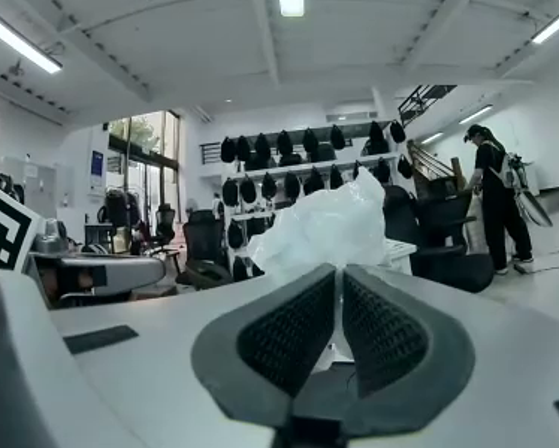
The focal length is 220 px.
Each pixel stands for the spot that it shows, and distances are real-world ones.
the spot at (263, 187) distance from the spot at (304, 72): 1.82 metres
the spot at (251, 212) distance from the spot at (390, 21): 2.67 metres
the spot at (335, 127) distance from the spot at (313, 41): 1.15 metres
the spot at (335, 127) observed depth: 2.15 metres
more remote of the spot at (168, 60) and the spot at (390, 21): the spot at (168, 60)
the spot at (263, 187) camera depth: 2.32 metres
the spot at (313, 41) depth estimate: 2.08 metres
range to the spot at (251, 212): 2.47 metres
